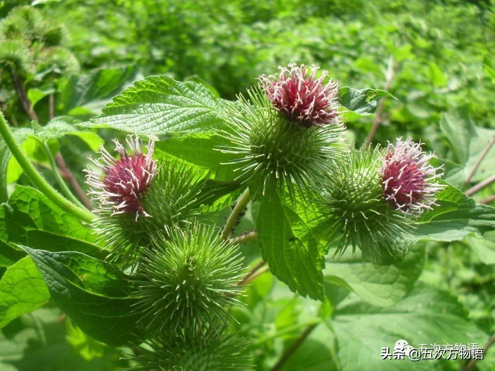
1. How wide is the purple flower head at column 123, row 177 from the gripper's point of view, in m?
0.021 m.
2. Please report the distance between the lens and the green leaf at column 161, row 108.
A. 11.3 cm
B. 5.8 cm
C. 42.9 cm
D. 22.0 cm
D
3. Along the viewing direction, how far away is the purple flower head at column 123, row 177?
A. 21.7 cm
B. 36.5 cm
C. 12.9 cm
A
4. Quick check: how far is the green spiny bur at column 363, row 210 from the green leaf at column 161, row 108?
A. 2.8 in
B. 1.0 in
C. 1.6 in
A
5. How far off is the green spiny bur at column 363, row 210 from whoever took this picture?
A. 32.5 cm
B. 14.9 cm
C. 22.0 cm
C
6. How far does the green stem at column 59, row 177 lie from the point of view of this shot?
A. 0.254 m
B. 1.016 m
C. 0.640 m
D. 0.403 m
A
